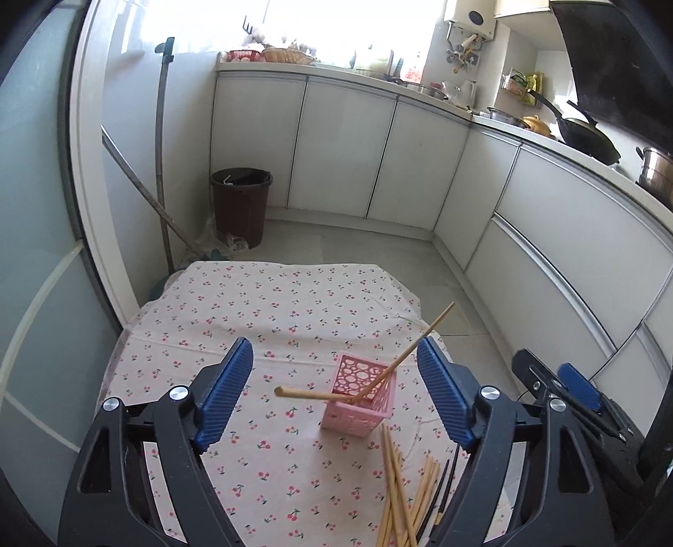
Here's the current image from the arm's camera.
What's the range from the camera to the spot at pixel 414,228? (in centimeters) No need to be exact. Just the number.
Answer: 139
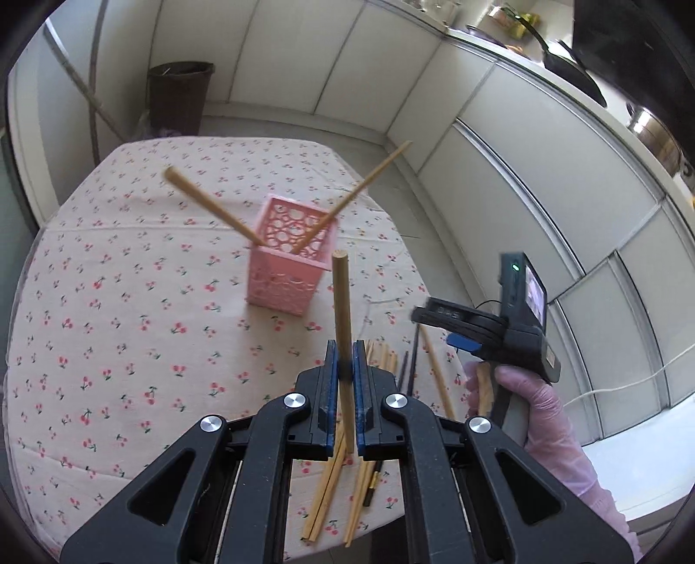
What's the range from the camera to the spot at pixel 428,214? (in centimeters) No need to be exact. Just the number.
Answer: 106
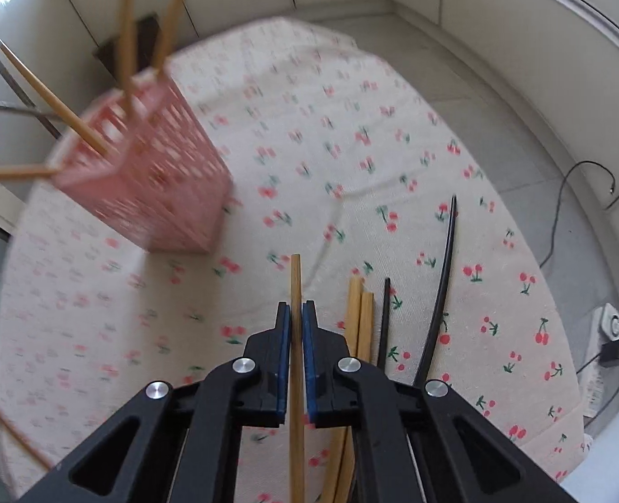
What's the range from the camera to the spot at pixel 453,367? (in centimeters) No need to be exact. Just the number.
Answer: 13
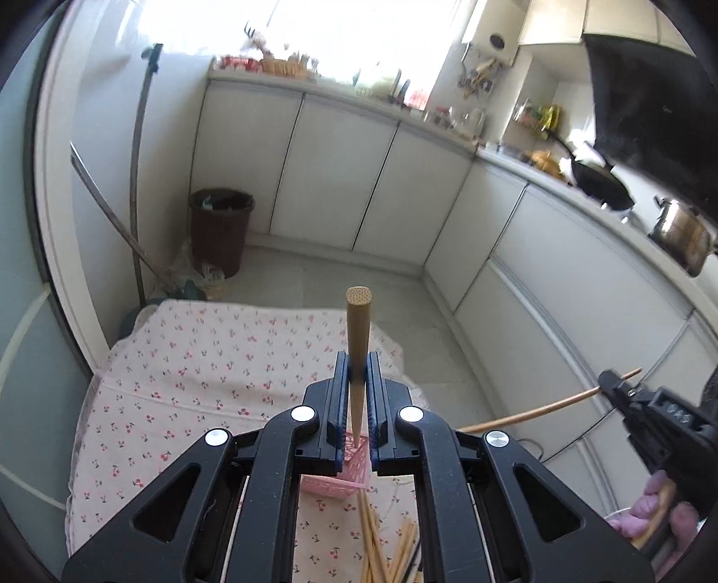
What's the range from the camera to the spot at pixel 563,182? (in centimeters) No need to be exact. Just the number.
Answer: 104
